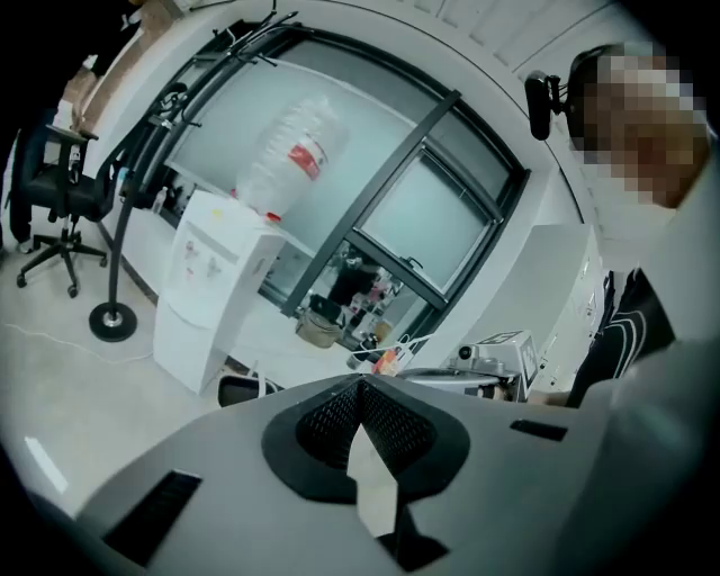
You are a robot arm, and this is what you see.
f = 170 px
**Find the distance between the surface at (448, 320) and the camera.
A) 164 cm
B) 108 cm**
B

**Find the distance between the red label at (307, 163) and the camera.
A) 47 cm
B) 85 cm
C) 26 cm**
A

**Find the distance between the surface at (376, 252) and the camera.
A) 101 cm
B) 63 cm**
A

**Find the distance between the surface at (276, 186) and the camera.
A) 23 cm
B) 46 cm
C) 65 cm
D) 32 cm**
B

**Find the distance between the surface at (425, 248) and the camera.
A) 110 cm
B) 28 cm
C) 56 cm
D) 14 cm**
A

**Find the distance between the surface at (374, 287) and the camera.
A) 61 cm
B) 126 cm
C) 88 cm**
B

